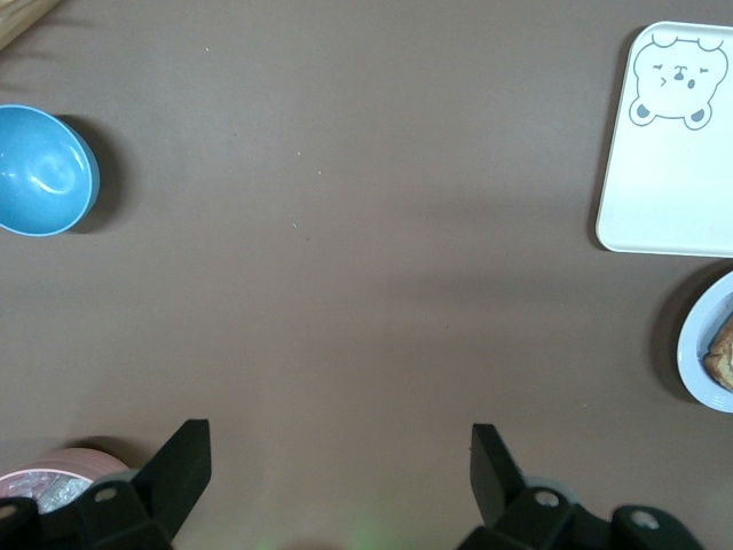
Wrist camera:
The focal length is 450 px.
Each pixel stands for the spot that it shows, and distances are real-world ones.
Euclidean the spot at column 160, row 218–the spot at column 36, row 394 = 11.8 inches
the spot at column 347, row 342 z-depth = 23.2 inches
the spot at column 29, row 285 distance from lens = 21.5 inches
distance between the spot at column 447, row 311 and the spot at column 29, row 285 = 20.8 inches
